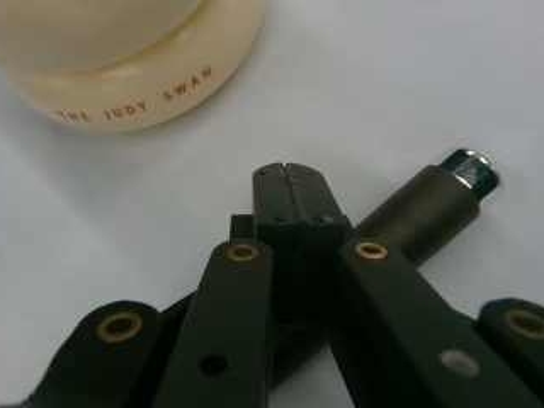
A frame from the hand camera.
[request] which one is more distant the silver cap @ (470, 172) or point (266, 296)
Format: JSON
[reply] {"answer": "silver cap @ (470, 172)"}
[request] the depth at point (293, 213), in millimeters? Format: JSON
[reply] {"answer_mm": 83}
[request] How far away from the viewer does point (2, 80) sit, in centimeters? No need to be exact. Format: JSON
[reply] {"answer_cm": 16}
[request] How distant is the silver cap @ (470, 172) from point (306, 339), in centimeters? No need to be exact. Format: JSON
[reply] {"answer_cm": 7}
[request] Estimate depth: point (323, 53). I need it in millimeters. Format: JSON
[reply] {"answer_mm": 138}
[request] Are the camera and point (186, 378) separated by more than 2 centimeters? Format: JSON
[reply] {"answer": true}
